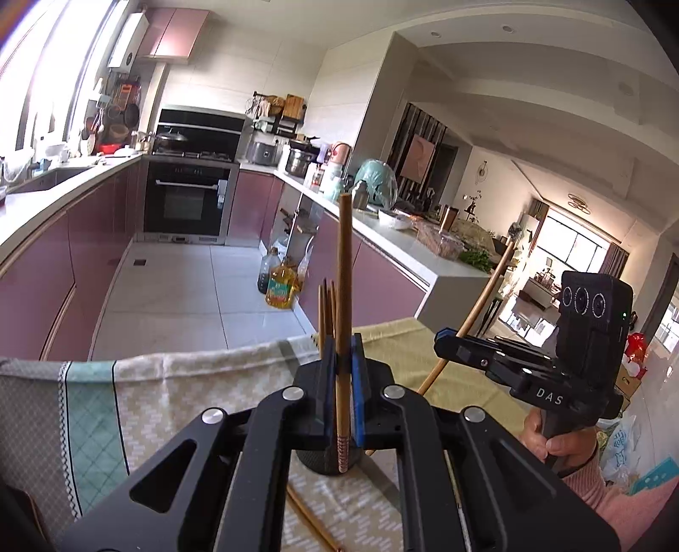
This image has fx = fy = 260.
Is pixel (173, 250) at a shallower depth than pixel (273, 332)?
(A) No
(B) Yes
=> A
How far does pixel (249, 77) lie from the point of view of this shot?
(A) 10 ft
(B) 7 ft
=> B
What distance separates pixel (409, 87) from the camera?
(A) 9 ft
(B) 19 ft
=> A
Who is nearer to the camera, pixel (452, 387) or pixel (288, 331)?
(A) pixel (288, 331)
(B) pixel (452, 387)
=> B
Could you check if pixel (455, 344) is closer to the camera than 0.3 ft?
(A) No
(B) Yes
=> A
